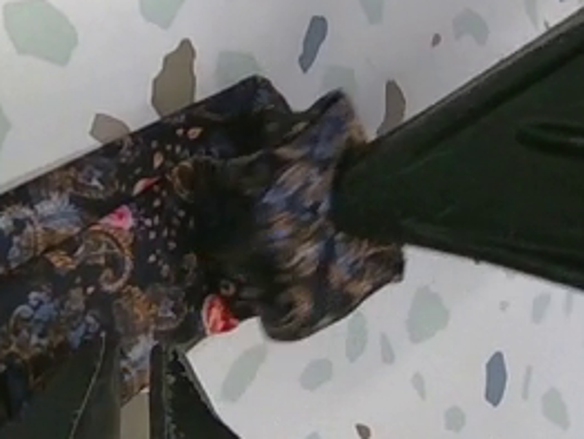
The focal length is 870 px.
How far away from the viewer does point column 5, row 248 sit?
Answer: About 5.6 inches.
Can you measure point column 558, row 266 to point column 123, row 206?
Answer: About 3.0 inches apart.
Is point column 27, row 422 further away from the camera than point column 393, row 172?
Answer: no
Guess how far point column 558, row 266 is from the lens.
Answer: Looks like 6.0 inches.
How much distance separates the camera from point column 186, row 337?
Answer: About 6.6 inches.
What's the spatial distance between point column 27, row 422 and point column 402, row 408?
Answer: About 5.7 inches.
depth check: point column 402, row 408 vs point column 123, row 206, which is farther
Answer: Point column 402, row 408 is more distant.
